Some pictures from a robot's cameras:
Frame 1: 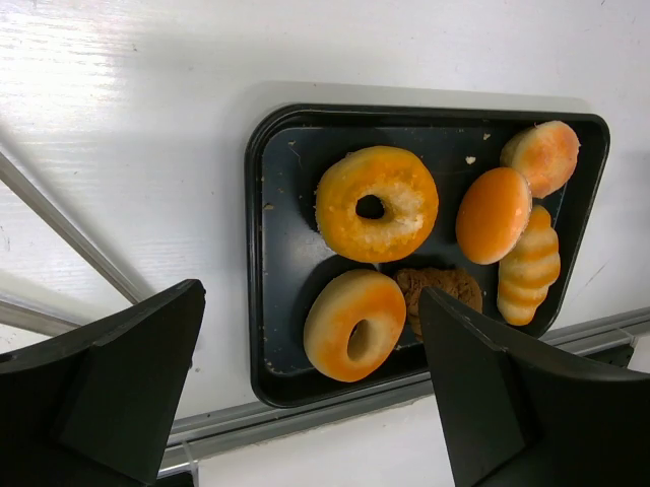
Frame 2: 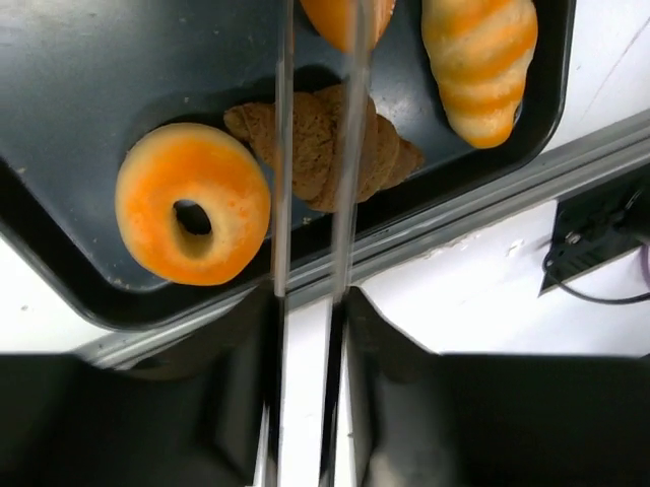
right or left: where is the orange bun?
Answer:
left
